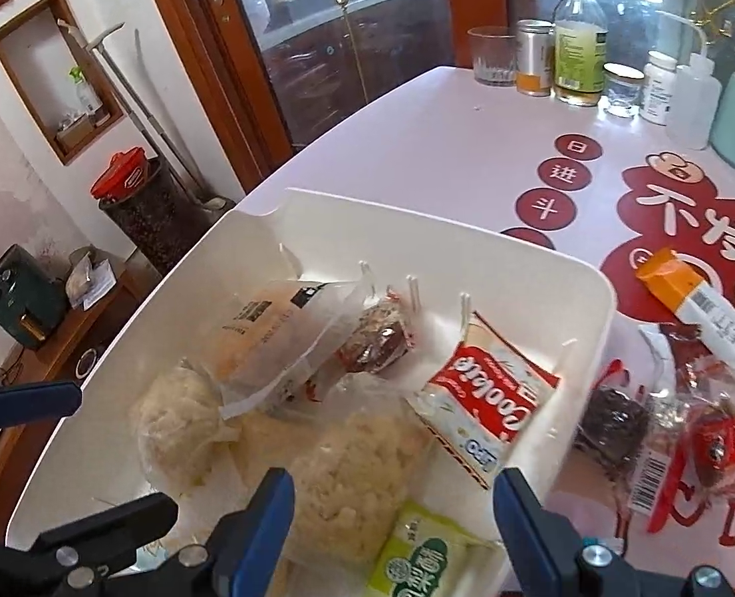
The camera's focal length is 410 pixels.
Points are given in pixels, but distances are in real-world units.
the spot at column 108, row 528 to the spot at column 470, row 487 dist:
17.8 centimetres
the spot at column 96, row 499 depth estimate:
21.2 centimetres
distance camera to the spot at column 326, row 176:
44.0 centimetres
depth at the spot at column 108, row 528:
9.0 centimetres
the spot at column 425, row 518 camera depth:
18.4 centimetres
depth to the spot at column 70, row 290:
106.6 centimetres
